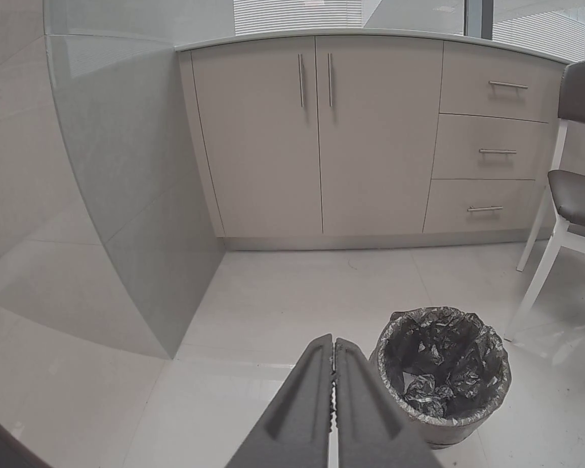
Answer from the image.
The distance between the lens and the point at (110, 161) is 483 millimeters.
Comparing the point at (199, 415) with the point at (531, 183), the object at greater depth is the point at (531, 183).
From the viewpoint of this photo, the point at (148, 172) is 612 millimeters away.
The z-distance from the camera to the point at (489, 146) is 689 millimeters.
